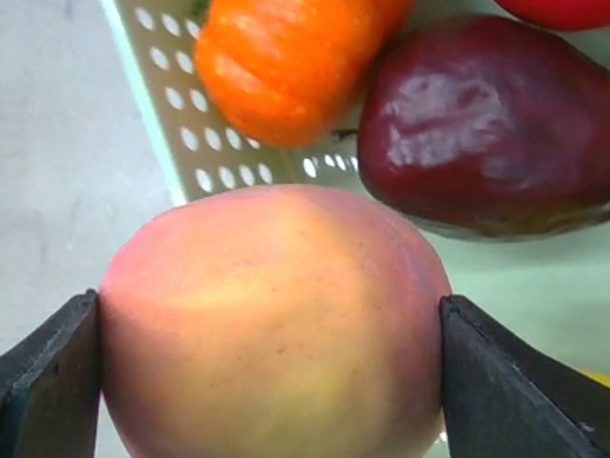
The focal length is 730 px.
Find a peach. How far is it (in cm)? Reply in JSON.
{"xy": [274, 288], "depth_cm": 12.2}
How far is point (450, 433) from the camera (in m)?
0.132
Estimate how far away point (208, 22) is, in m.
0.230
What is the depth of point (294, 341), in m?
0.119
